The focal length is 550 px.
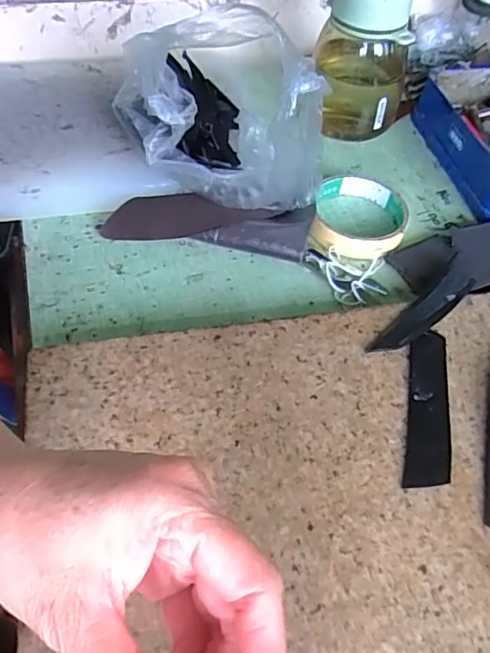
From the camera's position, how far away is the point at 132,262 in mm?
432

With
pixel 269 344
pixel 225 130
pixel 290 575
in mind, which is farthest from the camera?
pixel 225 130

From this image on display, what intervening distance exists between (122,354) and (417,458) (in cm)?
19.0

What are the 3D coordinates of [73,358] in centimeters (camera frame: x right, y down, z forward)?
(-10.8, 2.0, 34.9)

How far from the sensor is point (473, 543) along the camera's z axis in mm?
303

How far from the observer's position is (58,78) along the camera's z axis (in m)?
0.531

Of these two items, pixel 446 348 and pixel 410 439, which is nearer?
pixel 410 439

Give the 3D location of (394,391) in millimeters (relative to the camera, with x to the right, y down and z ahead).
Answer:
(95, 41, 357)

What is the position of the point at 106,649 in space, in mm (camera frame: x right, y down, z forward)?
(-40, 93, 162)

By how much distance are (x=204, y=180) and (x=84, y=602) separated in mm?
320

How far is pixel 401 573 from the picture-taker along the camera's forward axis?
291 mm

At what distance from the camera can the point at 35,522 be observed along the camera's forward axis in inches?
6.68

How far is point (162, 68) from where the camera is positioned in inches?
15.11

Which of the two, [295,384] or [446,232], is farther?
[446,232]

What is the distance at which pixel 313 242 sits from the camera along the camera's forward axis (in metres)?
0.451

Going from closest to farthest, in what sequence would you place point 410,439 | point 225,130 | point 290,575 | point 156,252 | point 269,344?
point 290,575
point 410,439
point 269,344
point 156,252
point 225,130

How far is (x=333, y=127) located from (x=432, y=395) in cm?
33.9

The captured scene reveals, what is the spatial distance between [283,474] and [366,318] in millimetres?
133

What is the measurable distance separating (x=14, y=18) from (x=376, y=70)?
0.361 metres

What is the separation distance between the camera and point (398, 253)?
17.88 inches

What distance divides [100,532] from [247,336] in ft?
0.708

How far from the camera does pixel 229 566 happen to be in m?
0.165

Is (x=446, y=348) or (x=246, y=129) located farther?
(x=246, y=129)
